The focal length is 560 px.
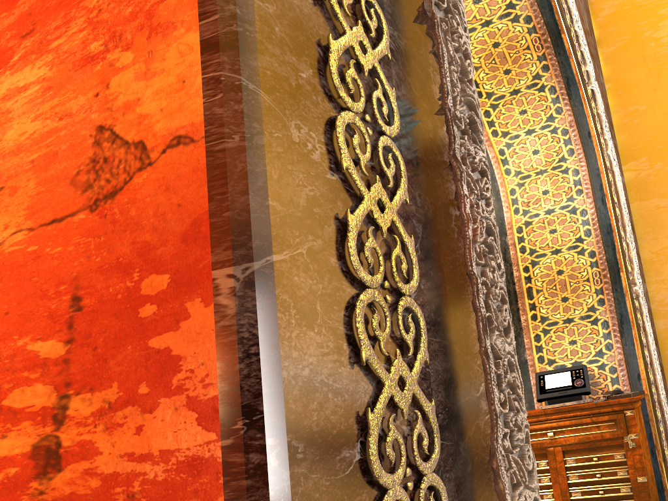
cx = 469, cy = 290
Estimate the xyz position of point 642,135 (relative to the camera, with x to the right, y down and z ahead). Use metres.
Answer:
(2.15, -1.94, 6.95)

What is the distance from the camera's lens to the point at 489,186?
4.65ft

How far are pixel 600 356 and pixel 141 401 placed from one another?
14.3 feet

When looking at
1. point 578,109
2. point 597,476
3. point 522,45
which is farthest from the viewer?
point 578,109

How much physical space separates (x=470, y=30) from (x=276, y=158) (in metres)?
4.16

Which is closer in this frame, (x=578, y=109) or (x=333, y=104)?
(x=333, y=104)

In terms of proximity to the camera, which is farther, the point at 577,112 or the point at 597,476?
the point at 577,112

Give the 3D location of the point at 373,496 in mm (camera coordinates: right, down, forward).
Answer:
(-145, 327, 883)

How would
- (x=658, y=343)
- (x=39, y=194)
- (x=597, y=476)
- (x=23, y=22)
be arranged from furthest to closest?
1. (x=658, y=343)
2. (x=597, y=476)
3. (x=23, y=22)
4. (x=39, y=194)

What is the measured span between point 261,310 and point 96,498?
363 millimetres

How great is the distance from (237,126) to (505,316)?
2.44ft

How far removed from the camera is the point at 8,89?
101 cm

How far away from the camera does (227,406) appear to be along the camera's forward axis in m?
0.71

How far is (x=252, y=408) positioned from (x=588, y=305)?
4406 millimetres

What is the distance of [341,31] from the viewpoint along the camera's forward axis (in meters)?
1.10

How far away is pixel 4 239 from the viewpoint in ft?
3.15

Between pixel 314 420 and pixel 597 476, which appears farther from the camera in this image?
pixel 597 476

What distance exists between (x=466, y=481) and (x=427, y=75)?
1.02 m

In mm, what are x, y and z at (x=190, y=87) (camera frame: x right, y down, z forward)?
(-412, -298, 814)

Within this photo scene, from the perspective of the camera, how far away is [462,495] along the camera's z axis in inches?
45.7

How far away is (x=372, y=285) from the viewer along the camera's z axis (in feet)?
3.23

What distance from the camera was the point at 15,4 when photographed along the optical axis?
1.04 m

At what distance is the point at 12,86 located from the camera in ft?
3.31
